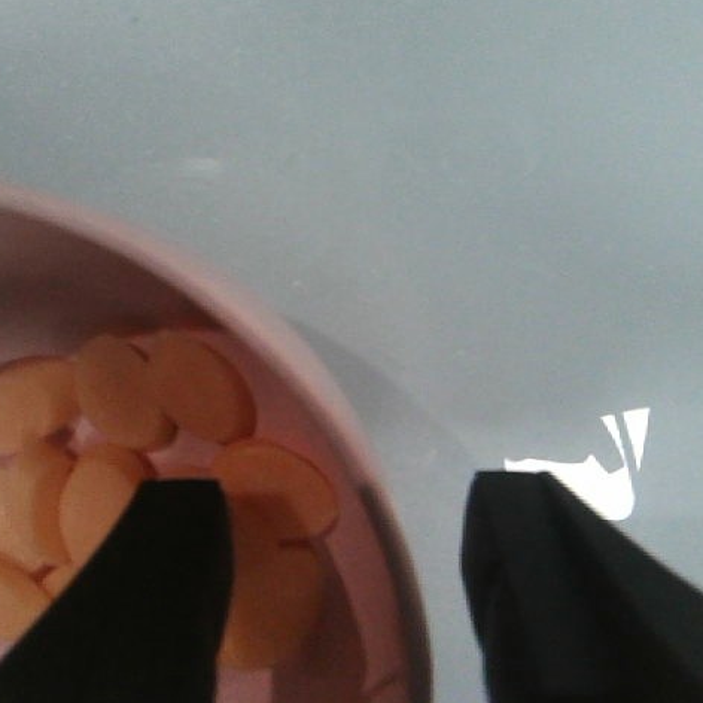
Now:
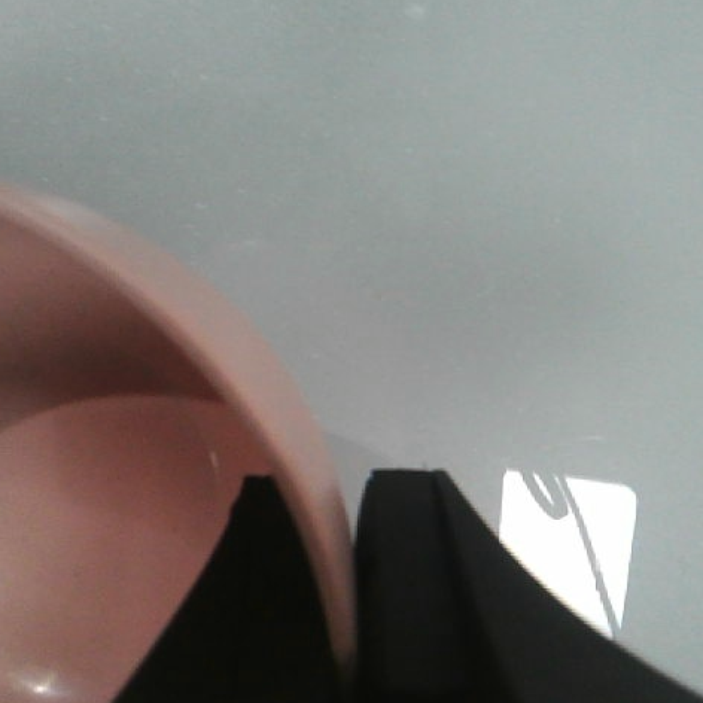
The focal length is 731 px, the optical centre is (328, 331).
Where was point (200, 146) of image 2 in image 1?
[60, 73]
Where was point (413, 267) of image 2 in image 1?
[363, 239]
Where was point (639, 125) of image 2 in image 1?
[687, 22]
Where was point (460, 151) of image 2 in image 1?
[427, 69]
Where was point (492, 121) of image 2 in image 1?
[471, 22]
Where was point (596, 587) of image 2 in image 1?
hidden
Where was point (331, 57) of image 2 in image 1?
out of view
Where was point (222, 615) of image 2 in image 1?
on the gripper
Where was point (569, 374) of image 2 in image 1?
[577, 378]
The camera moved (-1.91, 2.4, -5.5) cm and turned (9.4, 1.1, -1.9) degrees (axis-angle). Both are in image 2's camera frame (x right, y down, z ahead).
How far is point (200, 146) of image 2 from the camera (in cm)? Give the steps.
Match in image 1: (60, 73)
Lens distortion: small
Without the rotation = (60, 73) rotated by (-9.4, -1.1, 1.9) degrees = (62, 192)
Parallax in x = 62 - 200 = -138 px
Pixels from centre = 62 - 328 = -266 px
Depth = (focal length × move right - pixels from centre × move ahead) / parallax = (731 × (-1.91) - (-266) × (-5.5)) / (-138) = (-1396.21 - 1463) / (-138) = -2859.21 / (-138) = 20.7 cm
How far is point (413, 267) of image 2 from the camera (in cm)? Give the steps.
Match in image 1: (363, 239)
Lens distortion: small
Without the rotation = (363, 239) rotated by (-9.4, -1.1, 1.9) degrees = (350, 360)
Parallax in y = 360 - 267 = 93 px
Pixels from centre = 360 - 331 = 29 px
Depth = (focal length × move down - pixels from centre × move ahead) / parallax = (731 × 2.4 - 29 × (-5.5)) / 93 = (1754.4 - (-159.5)) / 93 = 1913.9 / 93 = 20.6 cm
